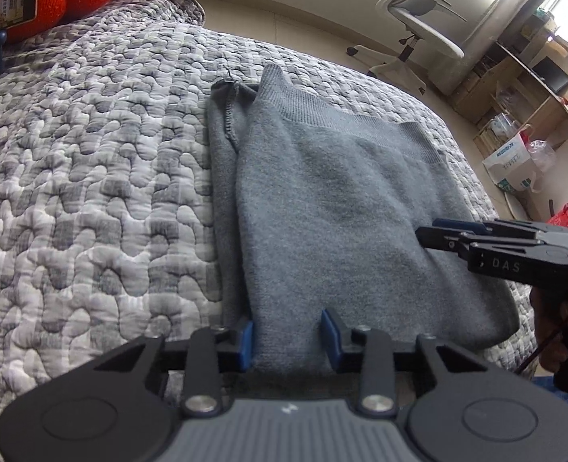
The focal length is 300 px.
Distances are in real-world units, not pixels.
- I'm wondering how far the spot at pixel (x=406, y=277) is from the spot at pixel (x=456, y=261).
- 78 mm
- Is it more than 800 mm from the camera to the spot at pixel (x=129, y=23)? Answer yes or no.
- No
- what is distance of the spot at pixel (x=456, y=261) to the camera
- 234 mm
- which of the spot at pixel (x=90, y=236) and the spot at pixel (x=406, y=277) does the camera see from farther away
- The spot at pixel (x=406, y=277)
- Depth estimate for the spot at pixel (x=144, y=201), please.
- 183 mm
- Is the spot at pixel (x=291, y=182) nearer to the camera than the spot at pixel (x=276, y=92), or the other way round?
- The spot at pixel (x=291, y=182)
